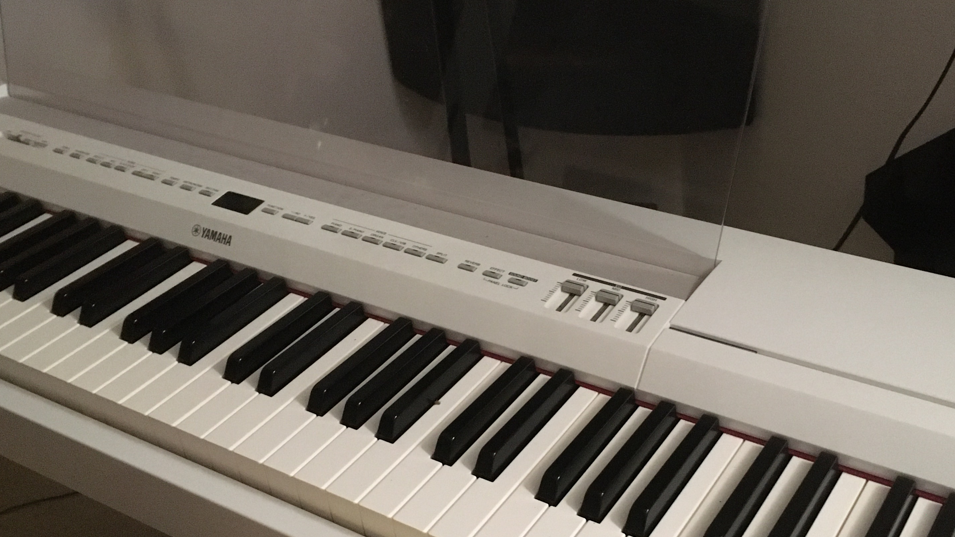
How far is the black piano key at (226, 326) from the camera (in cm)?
75.8
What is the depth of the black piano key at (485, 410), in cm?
66.3
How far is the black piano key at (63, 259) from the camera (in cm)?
83.0
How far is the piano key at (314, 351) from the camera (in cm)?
72.7
